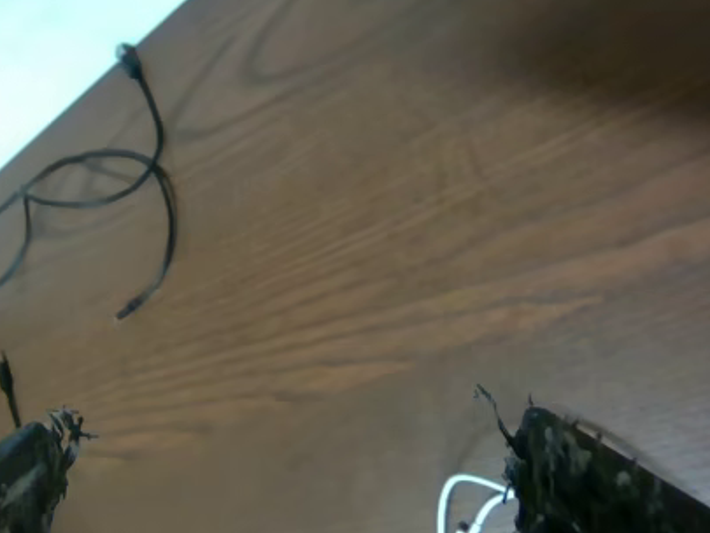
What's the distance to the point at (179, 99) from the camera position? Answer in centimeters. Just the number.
46.4
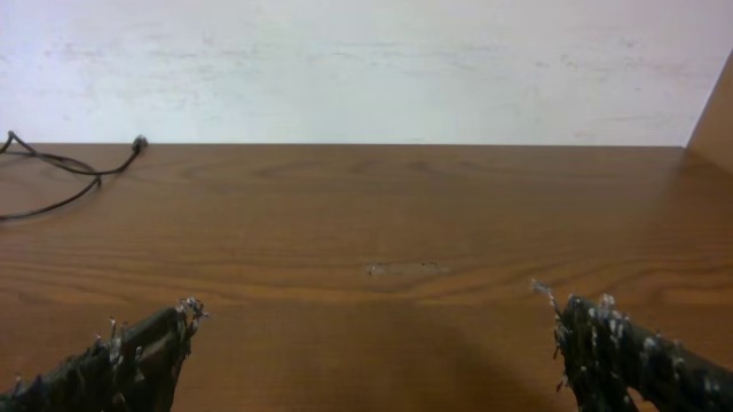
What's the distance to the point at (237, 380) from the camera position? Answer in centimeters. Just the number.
26.0
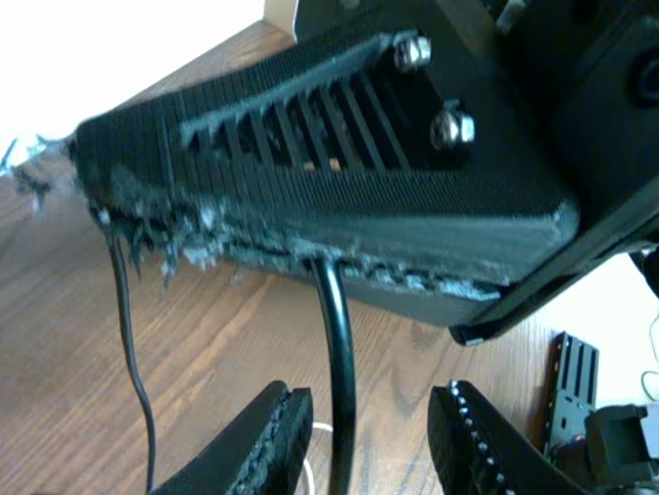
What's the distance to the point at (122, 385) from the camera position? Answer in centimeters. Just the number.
47.1
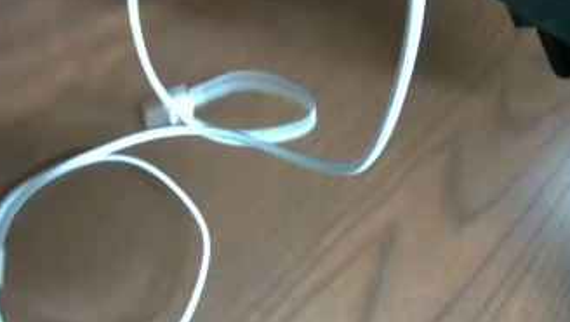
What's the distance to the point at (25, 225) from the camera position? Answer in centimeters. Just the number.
28.6
